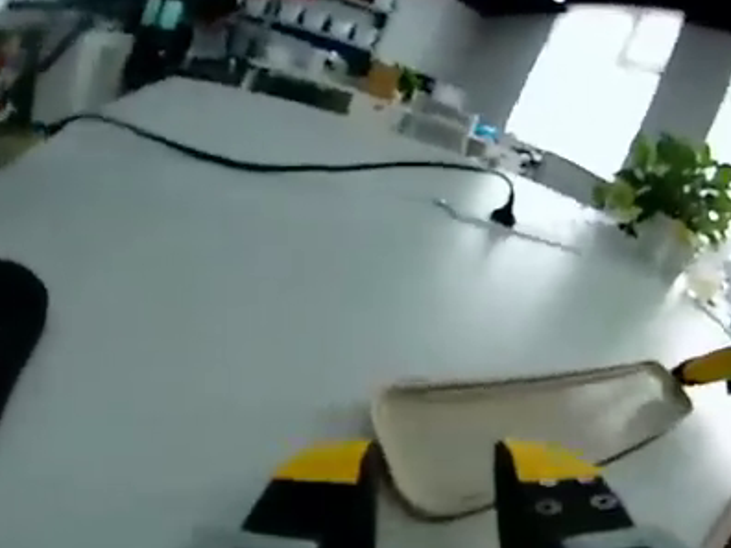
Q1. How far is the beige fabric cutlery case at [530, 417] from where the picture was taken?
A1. 6.3 inches.

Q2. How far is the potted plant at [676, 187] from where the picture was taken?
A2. 27.6 inches.

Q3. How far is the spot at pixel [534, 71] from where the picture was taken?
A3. 131.0 inches.

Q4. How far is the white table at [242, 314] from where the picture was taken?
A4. 6.5 inches.

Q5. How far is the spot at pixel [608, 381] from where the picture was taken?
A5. 8.1 inches.

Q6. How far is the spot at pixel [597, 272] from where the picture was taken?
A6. 18.2 inches.

